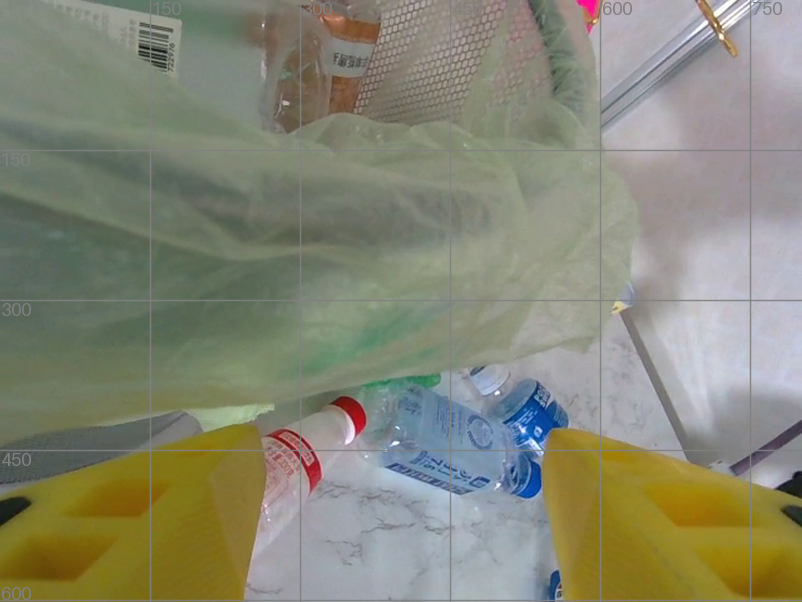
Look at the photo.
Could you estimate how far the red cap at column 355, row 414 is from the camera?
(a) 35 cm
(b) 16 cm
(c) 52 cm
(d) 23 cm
(a) 35 cm
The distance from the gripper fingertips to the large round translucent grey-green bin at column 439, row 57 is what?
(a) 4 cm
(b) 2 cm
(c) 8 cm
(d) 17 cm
(d) 17 cm
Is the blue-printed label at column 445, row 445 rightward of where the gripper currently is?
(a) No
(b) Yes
(b) Yes
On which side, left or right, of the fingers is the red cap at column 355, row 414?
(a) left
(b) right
(a) left
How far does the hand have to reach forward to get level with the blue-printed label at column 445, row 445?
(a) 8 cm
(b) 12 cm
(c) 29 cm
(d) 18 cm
(d) 18 cm
